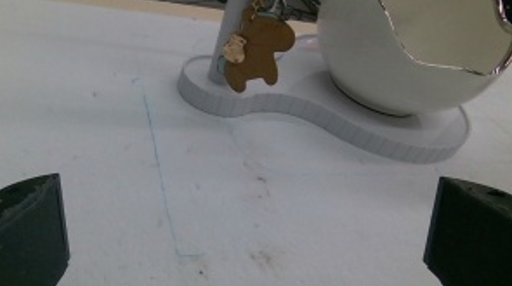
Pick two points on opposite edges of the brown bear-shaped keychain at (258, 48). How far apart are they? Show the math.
Real size ≈ 5.5 cm
Edge pixels: (234, 90), (277, 17)
Apparent size = sqrt((277 - 234)^2 + (90 - 17)^2) = 85 px
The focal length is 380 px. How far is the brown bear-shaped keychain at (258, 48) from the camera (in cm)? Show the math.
Distance = focal length * real size / apparent size = 380 * 5.5 / 85 = 24.6 cm
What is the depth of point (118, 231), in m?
0.179
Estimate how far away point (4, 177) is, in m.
0.185
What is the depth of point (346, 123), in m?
0.272
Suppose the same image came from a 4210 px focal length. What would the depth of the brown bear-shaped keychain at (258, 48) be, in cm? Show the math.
Distance = focal length * real size / apparent size = 4210 * 5.5 / 85 = 272.4 cm
